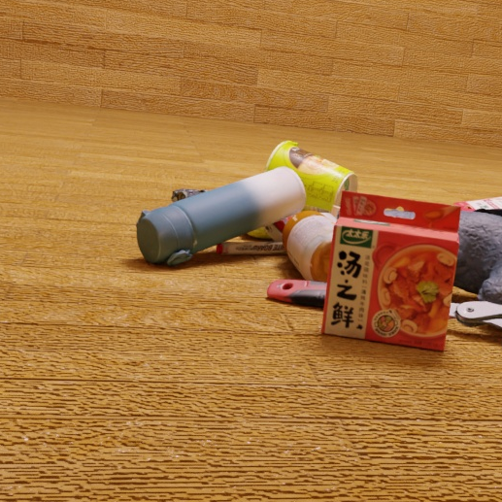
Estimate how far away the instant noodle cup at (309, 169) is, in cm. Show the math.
Edges: (273, 149), (355, 190)
Physical span parallel to the image plane ≈ 14.4 cm
Span in pixels = √((355 − 273)² + (190 − 149)²) = 92 px
Focal length ≈ 890 px
Distance = focal length × physical span ÷ span in pixels = 890 × 14.4 ÷ 92 = 139.3 cm
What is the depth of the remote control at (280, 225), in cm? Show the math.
Edges: (261, 239), (330, 213)
Physical span parallel to the image plane ≈ 9.6 cm
Span in pixels = √((330 − 261)² + (239 − 213)²) = 74 px
Distance = focal length × physical span ÷ span in pixels = 890 × 9.6 ÷ 74 = 115.5 cm
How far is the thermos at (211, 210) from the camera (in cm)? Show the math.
Edges: (137, 244), (304, 188)
Physical span parallel to the image plane ≈ 20.5 cm
Span in pixels = √((304 − 137)² + (244 − 188)²) = 176 px
Distance = focal length × physical span ÷ span in pixels = 890 × 20.5 ÷ 176 = 103.7 cm
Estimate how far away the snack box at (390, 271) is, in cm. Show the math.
Edges: (402, 199), (383, 343)
Physical span parallel to the image plane ≈ 13.1 cm
Span in pixels = √((402 − 383)² + (343 − 199)²) = 145 px
Distance = focal length × physical span ÷ span in pixels = 890 × 13.1 ÷ 145 = 80.4 cm
